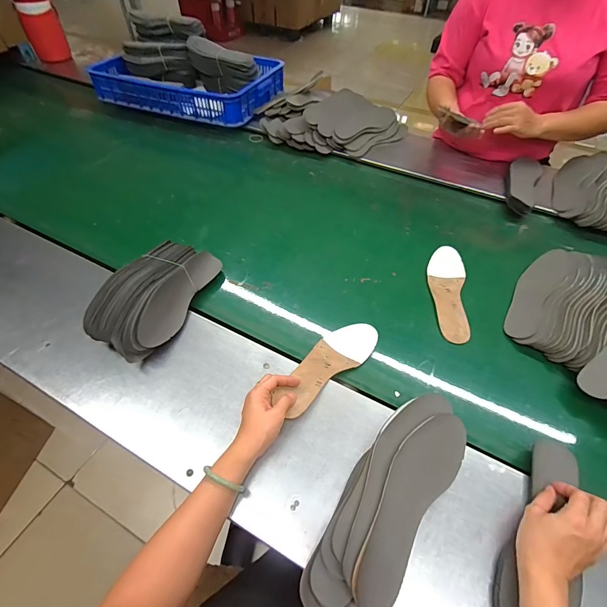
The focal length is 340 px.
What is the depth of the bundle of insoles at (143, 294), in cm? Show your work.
Edges: (205, 251), (128, 362)
Real size ≈ 25.2 cm
Size in the image = sqrt((205 - 128)^2 + (362 - 251)^2) = 135 px
Depth = focal length * real size / size in the image = 340 * 25.2 / 135 = 63.5 cm
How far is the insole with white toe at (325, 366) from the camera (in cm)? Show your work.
Edges: (285, 416), (378, 338)
Real size ≈ 21.2 cm
Size in the image = sqrt((378 - 285)^2 + (416 - 338)^2) = 121 px
Depth = focal length * real size / size in the image = 340 * 21.2 / 121 = 59.6 cm
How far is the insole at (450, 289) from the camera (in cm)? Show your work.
Edges: (443, 245), (452, 343)
Real size ≈ 20.8 cm
Size in the image = sqrt((452 - 443)^2 + (343 - 245)^2) = 98 px
Depth = focal length * real size / size in the image = 340 * 20.8 / 98 = 72.2 cm
